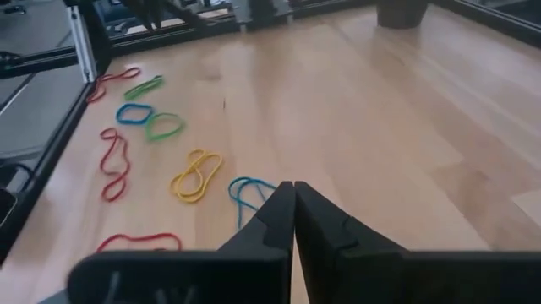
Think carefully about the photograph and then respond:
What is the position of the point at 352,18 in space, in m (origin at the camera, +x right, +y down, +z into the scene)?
(0.179, -0.290, 0.598)

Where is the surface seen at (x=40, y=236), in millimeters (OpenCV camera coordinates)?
(-233, 87, 277)

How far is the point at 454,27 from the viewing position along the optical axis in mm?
508

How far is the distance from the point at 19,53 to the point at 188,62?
405 millimetres

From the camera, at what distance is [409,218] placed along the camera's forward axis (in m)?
0.24

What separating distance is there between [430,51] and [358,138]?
0.25m

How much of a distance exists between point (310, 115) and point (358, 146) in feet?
0.27

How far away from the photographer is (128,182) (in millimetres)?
316

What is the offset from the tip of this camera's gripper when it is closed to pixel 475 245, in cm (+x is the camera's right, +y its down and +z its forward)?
(15.3, 5.7, 10.7)

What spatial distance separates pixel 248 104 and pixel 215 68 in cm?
14.1

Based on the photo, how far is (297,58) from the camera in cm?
49.0

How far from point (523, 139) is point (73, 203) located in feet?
1.62

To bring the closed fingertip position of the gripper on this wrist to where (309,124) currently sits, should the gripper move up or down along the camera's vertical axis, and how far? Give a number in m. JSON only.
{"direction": "up", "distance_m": 0.052}

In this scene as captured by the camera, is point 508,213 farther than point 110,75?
No

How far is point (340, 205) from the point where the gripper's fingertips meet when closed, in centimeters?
16.3

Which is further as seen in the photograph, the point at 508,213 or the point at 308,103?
the point at 308,103

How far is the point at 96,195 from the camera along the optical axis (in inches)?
12.12

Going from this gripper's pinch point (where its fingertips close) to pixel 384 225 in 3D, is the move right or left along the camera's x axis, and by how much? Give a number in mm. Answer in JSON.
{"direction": "right", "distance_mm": 89}

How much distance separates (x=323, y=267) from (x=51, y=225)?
32.5 cm

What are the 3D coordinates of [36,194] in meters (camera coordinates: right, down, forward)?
(-0.275, 0.052, 0.321)

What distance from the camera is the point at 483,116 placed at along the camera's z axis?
1.065ft

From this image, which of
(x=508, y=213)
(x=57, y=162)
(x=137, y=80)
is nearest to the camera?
(x=508, y=213)

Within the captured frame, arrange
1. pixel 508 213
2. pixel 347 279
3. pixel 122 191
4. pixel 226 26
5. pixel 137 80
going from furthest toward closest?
pixel 226 26 → pixel 137 80 → pixel 122 191 → pixel 508 213 → pixel 347 279

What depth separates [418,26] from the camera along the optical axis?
1.728 ft

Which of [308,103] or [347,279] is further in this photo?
[308,103]

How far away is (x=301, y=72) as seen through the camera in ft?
1.49

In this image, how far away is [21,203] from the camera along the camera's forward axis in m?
0.30
